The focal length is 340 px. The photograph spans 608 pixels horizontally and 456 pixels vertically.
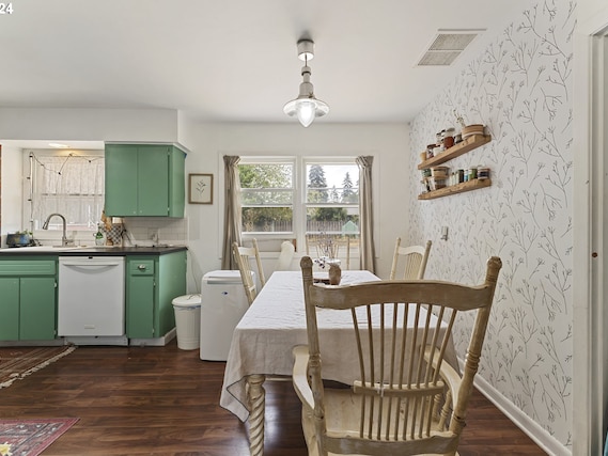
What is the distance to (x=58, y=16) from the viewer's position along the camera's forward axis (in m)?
2.11

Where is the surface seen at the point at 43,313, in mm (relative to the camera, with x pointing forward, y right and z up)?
(3354, -2568, -842)

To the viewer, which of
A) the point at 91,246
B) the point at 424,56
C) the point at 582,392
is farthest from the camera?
the point at 91,246

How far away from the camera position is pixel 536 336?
1929 millimetres

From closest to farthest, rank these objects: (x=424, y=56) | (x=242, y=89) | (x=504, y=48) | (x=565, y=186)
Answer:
1. (x=565, y=186)
2. (x=504, y=48)
3. (x=424, y=56)
4. (x=242, y=89)

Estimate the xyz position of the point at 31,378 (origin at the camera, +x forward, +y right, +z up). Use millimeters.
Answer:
(2702, -2161, -1195)

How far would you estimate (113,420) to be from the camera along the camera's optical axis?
212 centimetres

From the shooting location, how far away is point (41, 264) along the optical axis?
3.34 m

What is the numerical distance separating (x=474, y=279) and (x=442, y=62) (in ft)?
5.74

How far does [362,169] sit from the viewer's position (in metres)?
4.15

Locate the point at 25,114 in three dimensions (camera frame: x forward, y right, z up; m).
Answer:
(3.69, -3.02, 1.23)

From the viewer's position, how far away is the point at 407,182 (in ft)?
13.8

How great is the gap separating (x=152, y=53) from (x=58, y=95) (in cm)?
151

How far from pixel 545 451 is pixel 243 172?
374 cm

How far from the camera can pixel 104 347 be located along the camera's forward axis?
135 inches

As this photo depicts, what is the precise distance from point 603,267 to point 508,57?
1.67 meters

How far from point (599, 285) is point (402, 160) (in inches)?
127

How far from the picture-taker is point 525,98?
6.63 ft

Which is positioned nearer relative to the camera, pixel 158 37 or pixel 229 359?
pixel 229 359

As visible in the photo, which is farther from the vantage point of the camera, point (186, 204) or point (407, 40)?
point (186, 204)

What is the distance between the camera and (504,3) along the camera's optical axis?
1998 mm

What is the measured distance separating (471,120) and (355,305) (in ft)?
7.81

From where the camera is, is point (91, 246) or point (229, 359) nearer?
point (229, 359)
